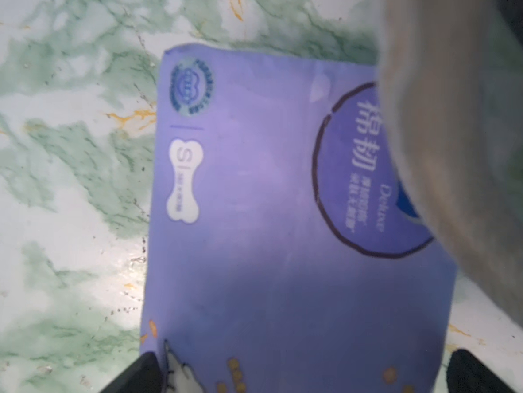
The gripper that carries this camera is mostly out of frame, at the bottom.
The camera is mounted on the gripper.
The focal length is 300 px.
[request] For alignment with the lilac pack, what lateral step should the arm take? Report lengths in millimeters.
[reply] 1 right
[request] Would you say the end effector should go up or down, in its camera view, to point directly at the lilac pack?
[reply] up
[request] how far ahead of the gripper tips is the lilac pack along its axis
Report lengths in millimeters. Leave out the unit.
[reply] 5
